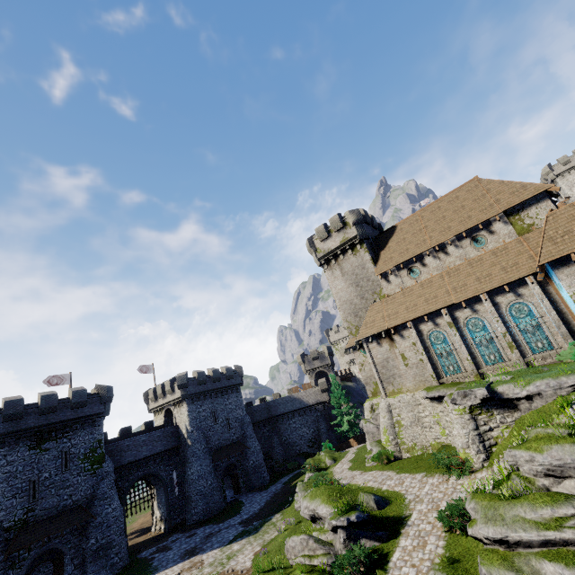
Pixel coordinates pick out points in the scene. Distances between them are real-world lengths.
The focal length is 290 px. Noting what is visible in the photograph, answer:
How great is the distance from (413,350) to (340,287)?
11333mm

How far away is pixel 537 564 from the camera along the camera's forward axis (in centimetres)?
829

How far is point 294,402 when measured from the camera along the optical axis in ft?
163

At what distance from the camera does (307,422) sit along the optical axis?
48719mm

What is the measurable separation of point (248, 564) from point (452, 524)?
15.6 metres

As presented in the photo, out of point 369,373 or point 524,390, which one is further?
point 369,373

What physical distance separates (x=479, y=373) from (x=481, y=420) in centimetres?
545

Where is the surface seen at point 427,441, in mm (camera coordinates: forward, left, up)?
(23094, -11222, -12377)

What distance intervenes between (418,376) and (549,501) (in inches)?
645

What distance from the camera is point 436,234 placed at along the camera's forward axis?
92.2 feet

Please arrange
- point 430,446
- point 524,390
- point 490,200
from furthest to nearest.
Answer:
point 490,200, point 430,446, point 524,390

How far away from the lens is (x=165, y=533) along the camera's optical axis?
34000 mm

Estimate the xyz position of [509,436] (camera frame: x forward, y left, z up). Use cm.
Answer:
(1672, -1293, -865)

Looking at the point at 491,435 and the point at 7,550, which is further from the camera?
the point at 7,550

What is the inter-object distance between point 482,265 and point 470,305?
348 cm

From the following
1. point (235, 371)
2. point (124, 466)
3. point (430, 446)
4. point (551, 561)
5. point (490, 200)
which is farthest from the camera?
point (235, 371)

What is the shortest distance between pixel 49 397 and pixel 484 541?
117 feet

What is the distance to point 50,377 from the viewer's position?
121 feet

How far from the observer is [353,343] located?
31.9 m

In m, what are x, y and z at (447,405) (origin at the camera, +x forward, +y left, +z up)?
(21.03, -11.73, -8.64)

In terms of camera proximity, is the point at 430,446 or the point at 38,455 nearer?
the point at 430,446

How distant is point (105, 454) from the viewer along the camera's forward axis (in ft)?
102

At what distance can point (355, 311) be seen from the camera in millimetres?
32562
